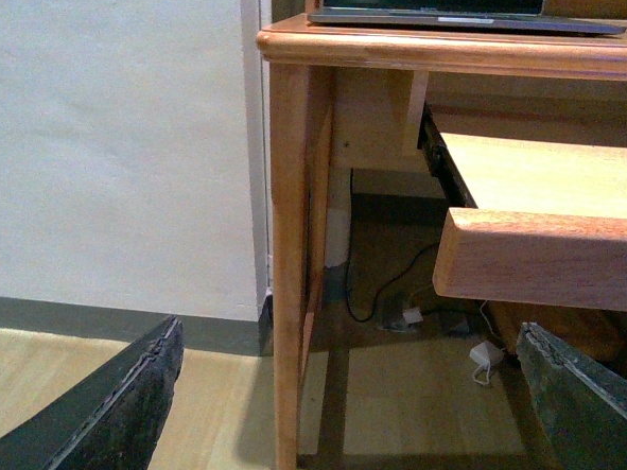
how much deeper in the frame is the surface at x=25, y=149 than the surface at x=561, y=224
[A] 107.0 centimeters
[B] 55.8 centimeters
B
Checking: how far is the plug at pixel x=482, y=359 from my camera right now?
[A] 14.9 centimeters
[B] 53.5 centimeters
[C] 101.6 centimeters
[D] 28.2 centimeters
C
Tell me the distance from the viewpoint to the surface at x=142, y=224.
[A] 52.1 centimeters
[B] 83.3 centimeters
B
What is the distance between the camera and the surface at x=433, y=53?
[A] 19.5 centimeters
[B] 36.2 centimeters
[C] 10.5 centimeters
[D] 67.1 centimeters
B
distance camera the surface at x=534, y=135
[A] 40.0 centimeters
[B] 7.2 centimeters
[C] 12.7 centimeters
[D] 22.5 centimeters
A
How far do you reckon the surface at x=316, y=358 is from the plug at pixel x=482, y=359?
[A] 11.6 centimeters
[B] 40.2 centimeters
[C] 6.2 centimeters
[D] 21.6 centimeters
B
